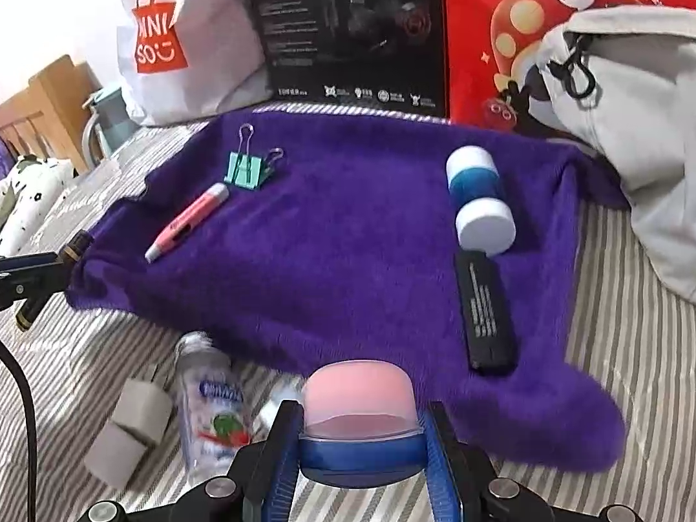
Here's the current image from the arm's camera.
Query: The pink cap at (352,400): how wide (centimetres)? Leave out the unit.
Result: 3.2
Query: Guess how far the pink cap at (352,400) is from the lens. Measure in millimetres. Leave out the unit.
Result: 110
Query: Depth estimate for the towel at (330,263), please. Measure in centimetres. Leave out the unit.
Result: 25.3
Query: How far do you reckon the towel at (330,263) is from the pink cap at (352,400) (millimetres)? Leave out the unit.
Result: 155
